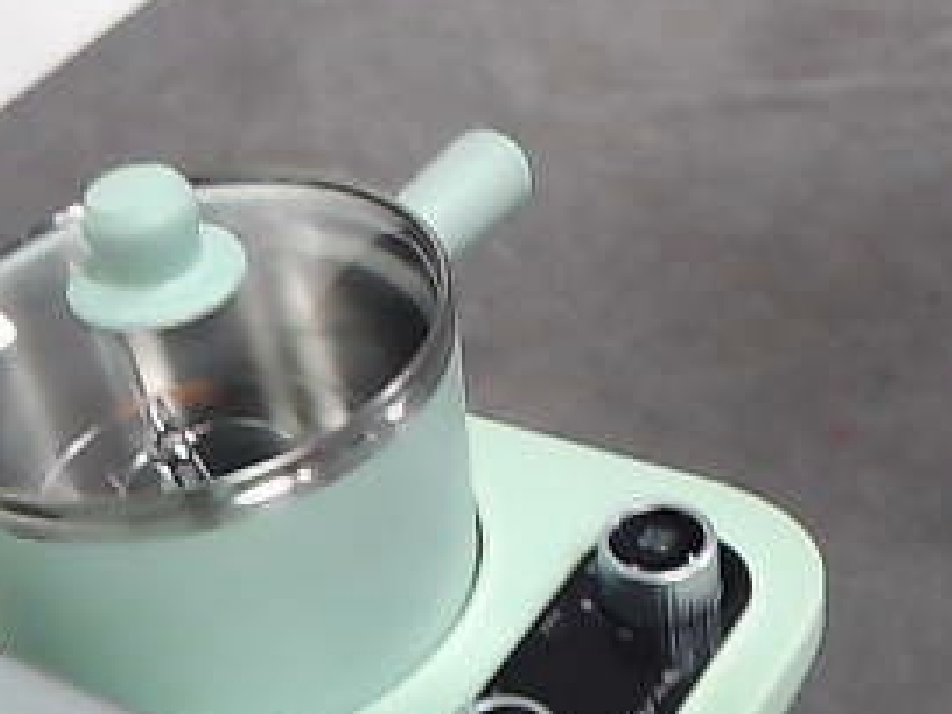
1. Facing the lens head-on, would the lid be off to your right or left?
Right
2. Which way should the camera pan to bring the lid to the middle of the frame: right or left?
Left
